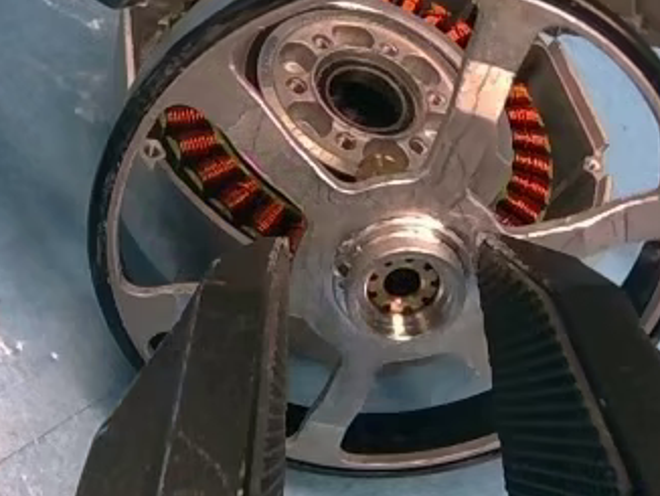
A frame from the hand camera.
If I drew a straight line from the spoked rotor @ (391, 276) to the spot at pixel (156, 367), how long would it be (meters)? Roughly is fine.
0.05 m

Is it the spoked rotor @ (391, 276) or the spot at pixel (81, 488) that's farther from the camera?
The spoked rotor @ (391, 276) lies farther out.

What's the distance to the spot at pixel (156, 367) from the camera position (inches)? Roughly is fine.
It's 3 in away.

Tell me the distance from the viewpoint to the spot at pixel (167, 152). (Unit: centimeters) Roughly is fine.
Looks like 13 cm.

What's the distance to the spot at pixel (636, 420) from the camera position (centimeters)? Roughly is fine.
Somewhere near 7 cm.

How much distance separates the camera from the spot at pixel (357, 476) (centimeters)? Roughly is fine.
Estimated at 14 cm.

